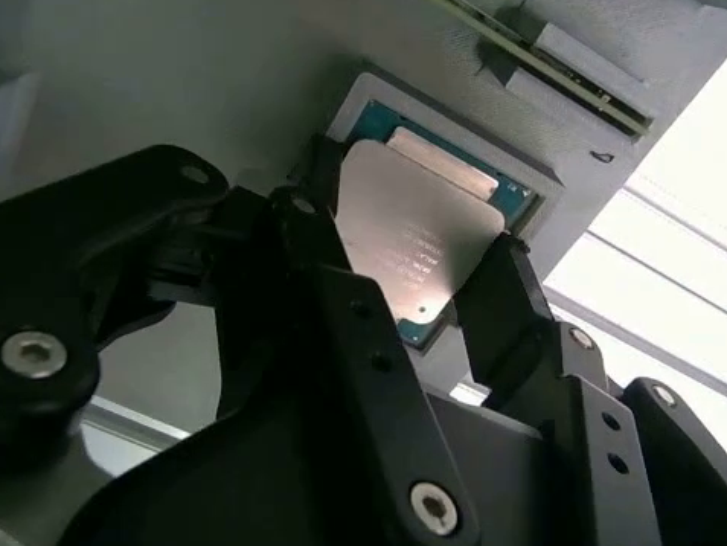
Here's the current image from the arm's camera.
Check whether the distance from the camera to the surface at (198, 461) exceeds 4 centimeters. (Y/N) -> Y
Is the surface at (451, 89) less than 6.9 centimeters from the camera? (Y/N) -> N
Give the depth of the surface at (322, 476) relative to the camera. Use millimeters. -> approximately 70 millimeters
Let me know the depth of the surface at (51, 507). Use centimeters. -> approximately 5.8 centimeters
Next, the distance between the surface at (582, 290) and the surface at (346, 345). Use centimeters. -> approximately 12.2 centimeters
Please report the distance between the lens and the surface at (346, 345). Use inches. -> approximately 3.1 inches
